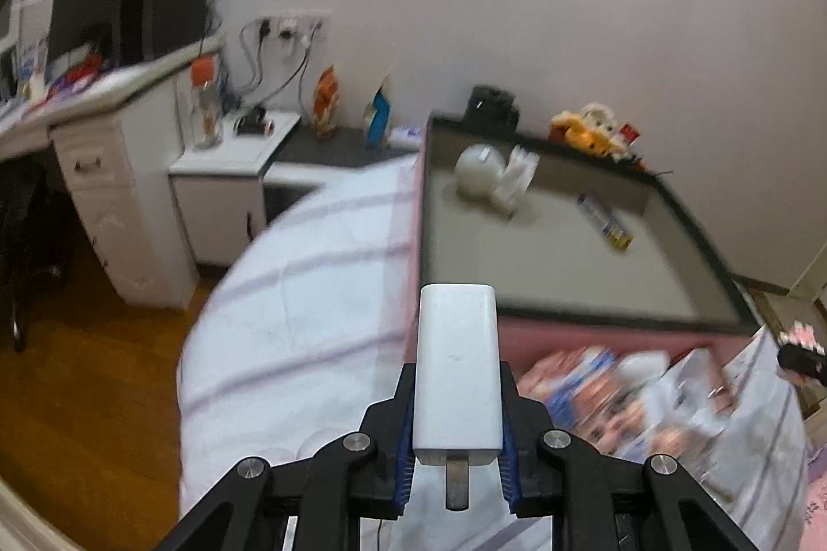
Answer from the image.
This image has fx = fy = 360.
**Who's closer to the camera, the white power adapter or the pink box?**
the white power adapter

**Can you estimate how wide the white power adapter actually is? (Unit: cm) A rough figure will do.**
about 2 cm

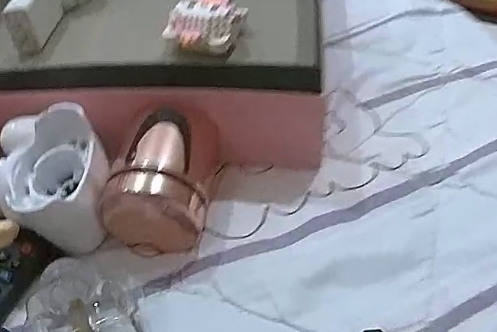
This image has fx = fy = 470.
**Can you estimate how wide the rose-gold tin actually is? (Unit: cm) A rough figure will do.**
about 4 cm

